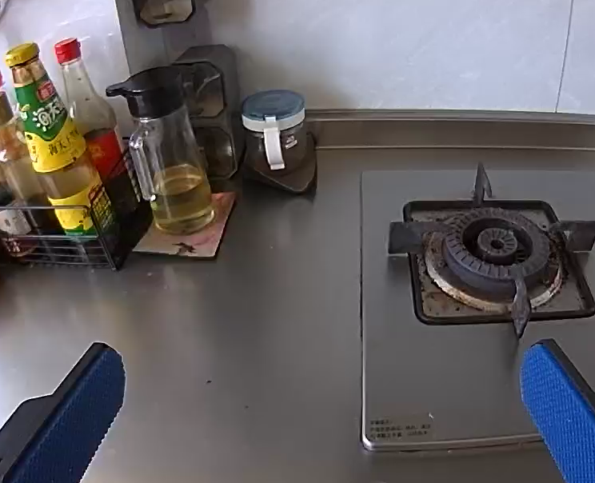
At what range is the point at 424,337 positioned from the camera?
0.441 metres

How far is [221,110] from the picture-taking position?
2.055 ft

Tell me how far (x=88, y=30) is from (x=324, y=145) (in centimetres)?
38.2

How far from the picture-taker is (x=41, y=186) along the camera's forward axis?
500mm

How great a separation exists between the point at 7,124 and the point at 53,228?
0.461 feet

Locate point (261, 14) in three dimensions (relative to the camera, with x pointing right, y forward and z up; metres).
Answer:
(-0.052, 0.633, 0.315)

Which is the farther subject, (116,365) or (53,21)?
(53,21)

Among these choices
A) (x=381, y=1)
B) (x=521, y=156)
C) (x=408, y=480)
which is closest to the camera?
(x=408, y=480)

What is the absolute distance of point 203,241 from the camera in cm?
58.0

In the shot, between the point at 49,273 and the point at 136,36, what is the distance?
32.0cm

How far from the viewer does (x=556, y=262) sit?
49.1 centimetres

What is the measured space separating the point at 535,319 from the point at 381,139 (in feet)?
1.249

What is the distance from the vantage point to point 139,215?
2.027 feet

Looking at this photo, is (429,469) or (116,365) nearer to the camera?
(116,365)

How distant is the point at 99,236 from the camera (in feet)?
1.724

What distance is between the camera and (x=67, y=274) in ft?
1.833

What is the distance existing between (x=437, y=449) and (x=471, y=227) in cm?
25.9

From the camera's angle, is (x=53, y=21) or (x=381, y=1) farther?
(x=381, y=1)

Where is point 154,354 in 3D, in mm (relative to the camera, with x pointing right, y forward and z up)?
(-140, 462, -112)

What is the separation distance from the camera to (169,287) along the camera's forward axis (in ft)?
1.748

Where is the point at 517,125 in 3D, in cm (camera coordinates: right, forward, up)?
(33.5, 68.1, 17.5)

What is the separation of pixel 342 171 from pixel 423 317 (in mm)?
290

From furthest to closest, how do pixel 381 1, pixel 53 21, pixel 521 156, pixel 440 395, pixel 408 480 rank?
pixel 521 156
pixel 381 1
pixel 53 21
pixel 440 395
pixel 408 480
